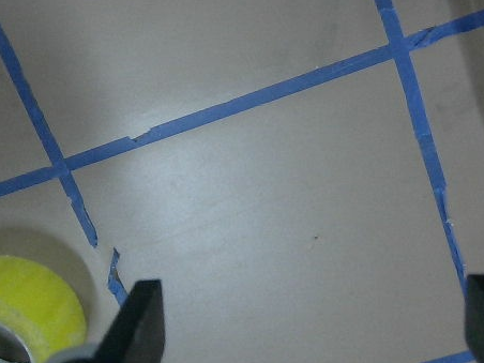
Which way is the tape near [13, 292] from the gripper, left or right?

Left.

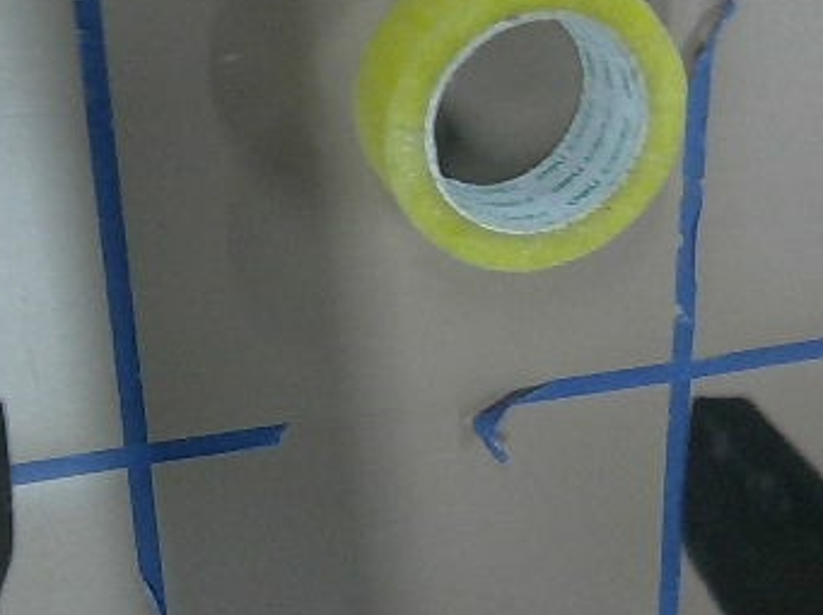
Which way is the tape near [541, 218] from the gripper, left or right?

Right.

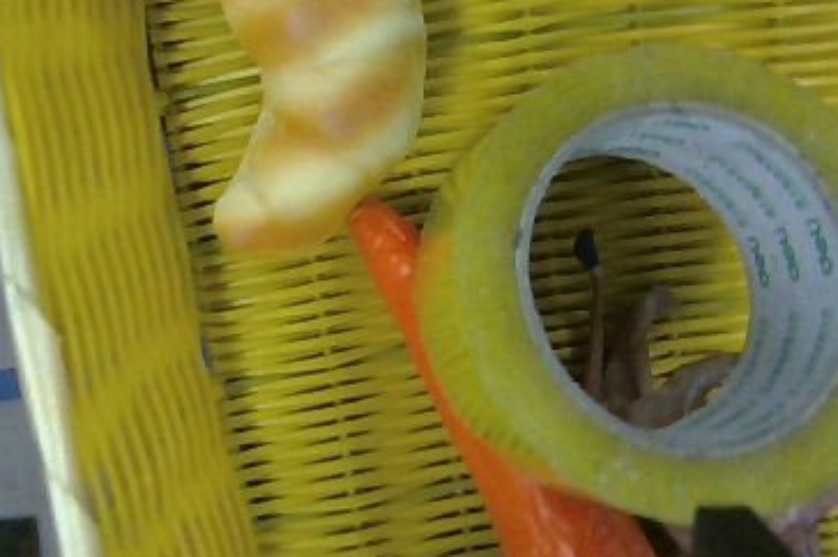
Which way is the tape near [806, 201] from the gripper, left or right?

Right.

